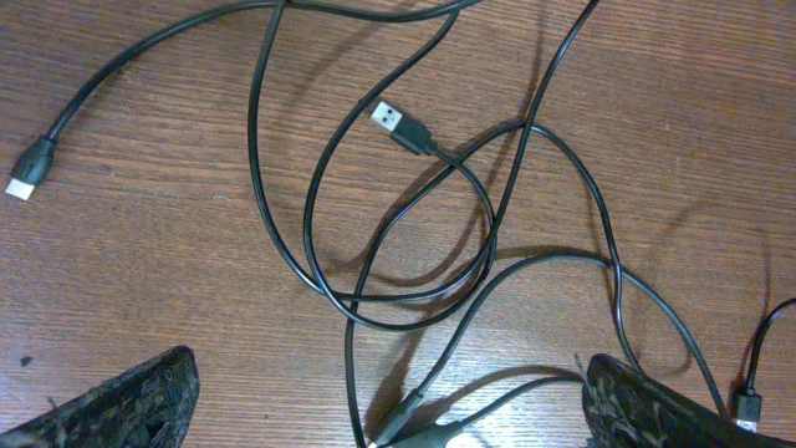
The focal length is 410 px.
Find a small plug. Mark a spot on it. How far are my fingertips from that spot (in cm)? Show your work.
Where the fingertips would meet: at (393, 370), depth ~ 9.5 cm
Small plug: at (407, 130), depth ~ 19.8 cm
Forward = object depth - fingertip depth = 19.8 - 9.5 = 10.3 cm
Right of the fingertips ~ 0.7 cm
Down from the fingertips ~ -8.0 cm
Straight-line distance = sqrt(forward**2 + right**2 + down**2) = sqrt(10.3**2 + 0.7**2 + (-8.0)**2) = 13.1 cm
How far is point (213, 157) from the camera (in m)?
0.191
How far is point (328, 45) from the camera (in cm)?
19.8
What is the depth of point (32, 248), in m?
0.180
